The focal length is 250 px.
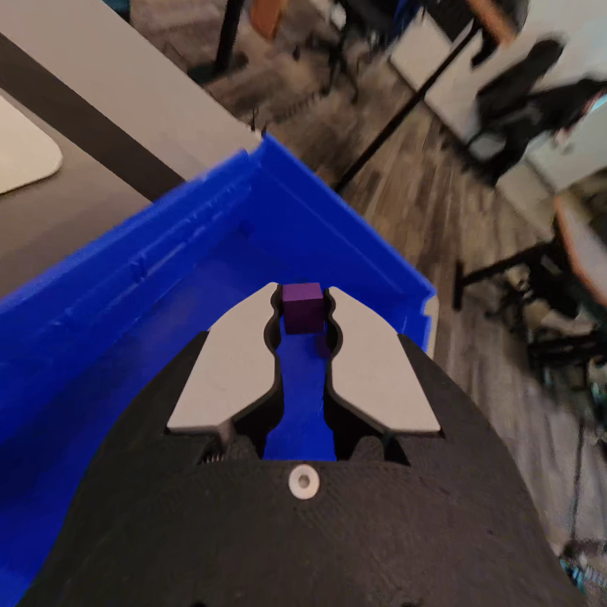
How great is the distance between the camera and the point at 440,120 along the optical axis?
3.507 m

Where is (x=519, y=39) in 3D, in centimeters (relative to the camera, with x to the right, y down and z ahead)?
(229.0, -279.8, 269.5)

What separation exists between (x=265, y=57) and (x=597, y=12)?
325.3cm

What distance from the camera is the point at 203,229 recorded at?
205 millimetres

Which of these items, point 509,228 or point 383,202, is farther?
point 509,228

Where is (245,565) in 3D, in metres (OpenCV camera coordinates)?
(-0.009, 0.042, 0.040)

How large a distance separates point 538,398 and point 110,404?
3.025m

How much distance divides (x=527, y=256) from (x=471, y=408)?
7.518ft

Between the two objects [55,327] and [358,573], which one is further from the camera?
[55,327]

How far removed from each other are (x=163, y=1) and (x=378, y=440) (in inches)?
100.86

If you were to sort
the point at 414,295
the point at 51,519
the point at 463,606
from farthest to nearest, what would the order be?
the point at 414,295, the point at 51,519, the point at 463,606

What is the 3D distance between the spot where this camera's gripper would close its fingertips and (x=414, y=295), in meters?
0.163

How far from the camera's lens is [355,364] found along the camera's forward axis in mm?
81

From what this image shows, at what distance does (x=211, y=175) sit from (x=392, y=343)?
0.155m

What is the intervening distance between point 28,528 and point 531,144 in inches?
181.71

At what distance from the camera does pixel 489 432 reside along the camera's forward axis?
2.49 inches

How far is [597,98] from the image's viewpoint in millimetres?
2550

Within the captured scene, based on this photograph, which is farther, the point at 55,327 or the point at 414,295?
the point at 414,295

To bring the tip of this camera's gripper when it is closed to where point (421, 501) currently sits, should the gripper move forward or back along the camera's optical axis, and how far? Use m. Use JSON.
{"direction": "back", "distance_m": 0.097}

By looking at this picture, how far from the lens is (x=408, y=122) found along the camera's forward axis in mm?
2914

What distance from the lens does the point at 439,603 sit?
3.7 cm

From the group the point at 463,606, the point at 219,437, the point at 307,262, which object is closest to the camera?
the point at 463,606

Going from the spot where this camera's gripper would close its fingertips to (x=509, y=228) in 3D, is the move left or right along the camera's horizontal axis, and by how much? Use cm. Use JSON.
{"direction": "right", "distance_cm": 274.1}

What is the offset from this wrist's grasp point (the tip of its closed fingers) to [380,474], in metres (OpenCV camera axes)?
(0.015, 0.042, -0.093)

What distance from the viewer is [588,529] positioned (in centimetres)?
185.3

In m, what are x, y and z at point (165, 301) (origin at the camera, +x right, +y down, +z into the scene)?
(-0.119, -0.002, 0.220)

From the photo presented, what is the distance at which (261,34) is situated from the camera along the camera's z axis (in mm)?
1978
